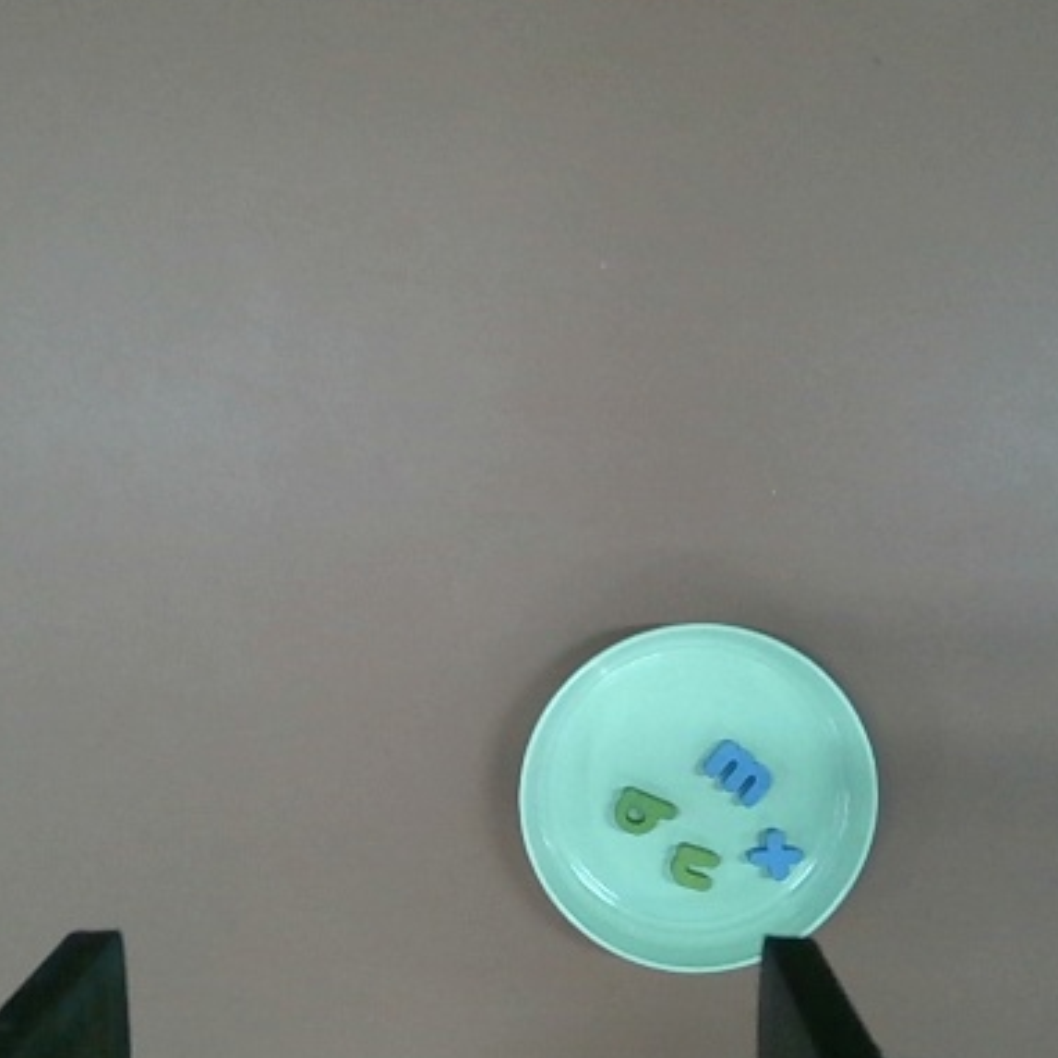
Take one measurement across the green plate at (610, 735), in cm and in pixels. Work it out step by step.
Real span ≈ 20.1 cm
Edges: (538, 880), (857, 714)
Apparent span = sqrt((857 - 538)^2 + (880 - 714)^2) = 360 px
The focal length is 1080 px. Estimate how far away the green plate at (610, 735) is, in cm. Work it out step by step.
Depth = focal length * real span / apparent span = 1080 * 20.1 / 360 = 60.3 cm
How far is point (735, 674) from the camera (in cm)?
61.5
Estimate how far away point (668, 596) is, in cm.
61.7
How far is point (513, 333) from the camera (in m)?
0.606
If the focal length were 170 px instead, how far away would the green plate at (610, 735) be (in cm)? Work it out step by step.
Depth = focal length * real span / apparent span = 170 * 20.1 / 360 = 9.5 cm
